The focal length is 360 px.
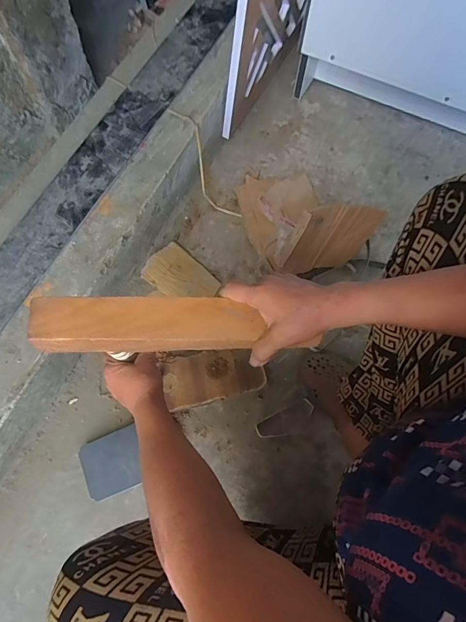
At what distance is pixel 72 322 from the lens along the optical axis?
0.379 meters

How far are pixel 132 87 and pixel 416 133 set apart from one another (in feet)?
2.087

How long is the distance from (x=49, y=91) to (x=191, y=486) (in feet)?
3.394

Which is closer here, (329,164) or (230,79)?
(230,79)

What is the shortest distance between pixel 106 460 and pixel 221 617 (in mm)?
464

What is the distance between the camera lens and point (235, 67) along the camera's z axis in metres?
0.738

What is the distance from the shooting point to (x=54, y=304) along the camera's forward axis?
385 millimetres

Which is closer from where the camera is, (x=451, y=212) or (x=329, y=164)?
(x=451, y=212)

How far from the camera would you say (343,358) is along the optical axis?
2.194ft

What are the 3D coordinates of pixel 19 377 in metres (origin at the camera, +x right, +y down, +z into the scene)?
(-0.337, 0.106, 0.535)

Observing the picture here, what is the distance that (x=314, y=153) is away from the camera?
900 millimetres

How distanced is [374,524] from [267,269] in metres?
0.581

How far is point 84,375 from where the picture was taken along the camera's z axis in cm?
65.6

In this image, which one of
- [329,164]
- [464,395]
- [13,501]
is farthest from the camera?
[329,164]

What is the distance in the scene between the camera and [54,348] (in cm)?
38.3

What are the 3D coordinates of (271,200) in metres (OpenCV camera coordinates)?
(0.075, -0.223, 0.809)

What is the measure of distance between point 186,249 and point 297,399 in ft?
1.241

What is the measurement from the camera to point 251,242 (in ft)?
2.600

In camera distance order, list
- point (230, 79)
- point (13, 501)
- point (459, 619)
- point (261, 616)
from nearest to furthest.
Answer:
1. point (459, 619)
2. point (261, 616)
3. point (13, 501)
4. point (230, 79)

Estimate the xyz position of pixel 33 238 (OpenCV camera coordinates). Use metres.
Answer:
(-0.348, -0.123, 0.624)

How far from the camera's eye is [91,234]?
642 mm

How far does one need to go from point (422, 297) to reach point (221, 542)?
27.2 centimetres

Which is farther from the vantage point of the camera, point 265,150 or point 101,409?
point 265,150
